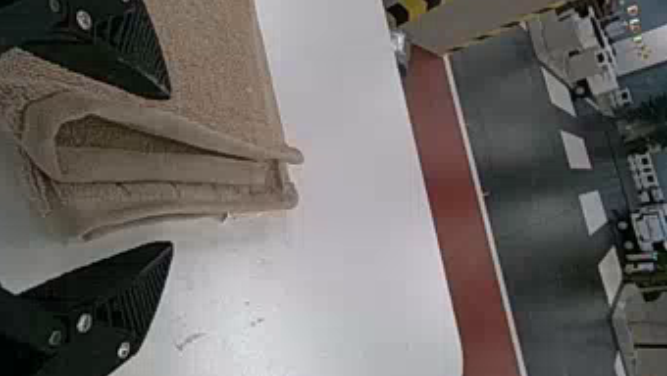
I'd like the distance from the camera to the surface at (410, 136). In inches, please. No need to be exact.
19in
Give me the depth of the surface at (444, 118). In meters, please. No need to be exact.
2.89m
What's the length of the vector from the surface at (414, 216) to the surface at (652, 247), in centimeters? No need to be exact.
925cm
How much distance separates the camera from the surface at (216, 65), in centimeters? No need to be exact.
28cm
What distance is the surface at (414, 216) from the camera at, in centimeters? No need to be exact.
45cm
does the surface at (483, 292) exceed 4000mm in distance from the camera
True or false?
False
